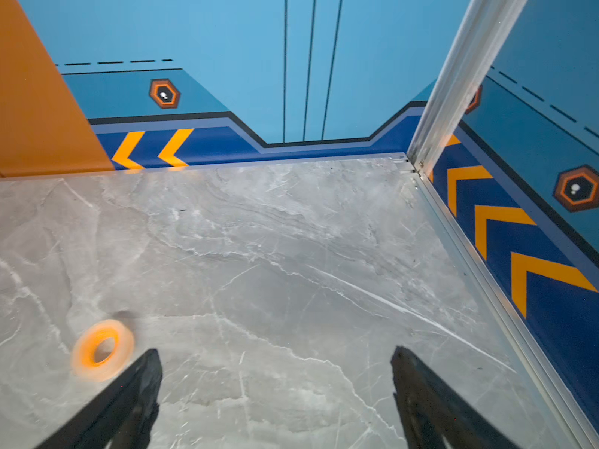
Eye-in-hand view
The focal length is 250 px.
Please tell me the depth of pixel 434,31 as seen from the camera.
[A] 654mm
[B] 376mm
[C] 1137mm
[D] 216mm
[B] 376mm
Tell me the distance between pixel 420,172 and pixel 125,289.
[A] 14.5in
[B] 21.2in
[B] 21.2in
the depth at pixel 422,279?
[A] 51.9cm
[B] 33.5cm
[B] 33.5cm
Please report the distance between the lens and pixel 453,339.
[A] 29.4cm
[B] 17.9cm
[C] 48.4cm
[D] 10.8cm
[A] 29.4cm
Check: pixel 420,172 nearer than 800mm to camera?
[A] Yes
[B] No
[A] Yes
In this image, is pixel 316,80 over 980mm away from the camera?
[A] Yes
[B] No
[B] No
